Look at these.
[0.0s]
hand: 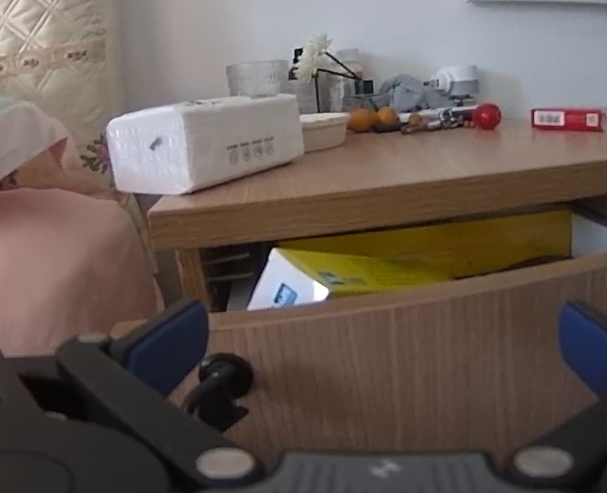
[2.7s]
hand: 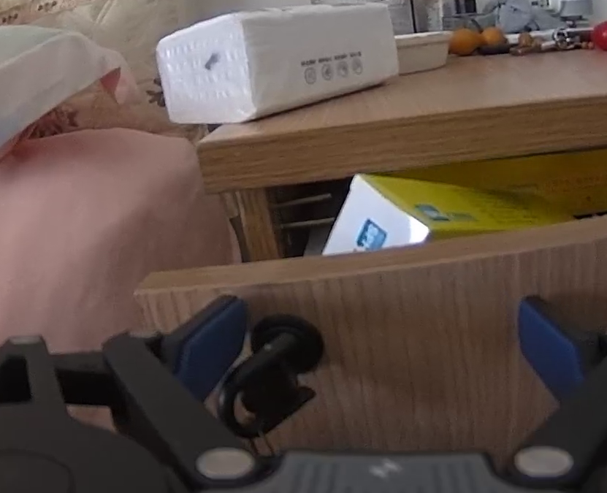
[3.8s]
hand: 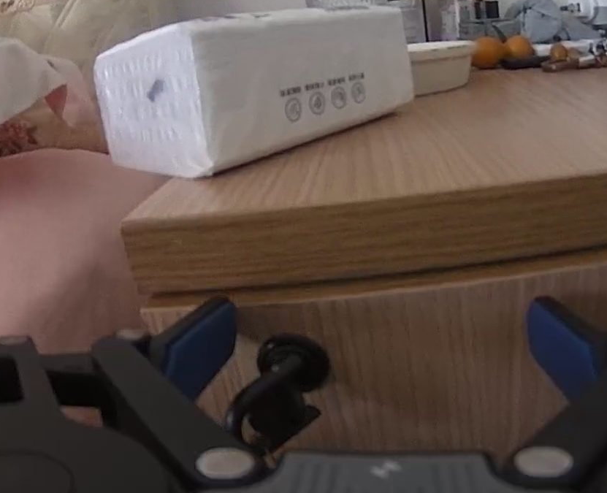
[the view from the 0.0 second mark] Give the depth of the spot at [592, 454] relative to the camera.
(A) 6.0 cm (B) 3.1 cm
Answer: (A)
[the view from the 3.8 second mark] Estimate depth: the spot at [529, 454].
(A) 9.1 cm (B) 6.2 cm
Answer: (B)
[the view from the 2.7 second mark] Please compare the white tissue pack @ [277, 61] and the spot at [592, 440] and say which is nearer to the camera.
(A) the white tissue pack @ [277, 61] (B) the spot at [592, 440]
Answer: (B)
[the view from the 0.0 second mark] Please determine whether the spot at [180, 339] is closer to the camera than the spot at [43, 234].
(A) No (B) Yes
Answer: (B)
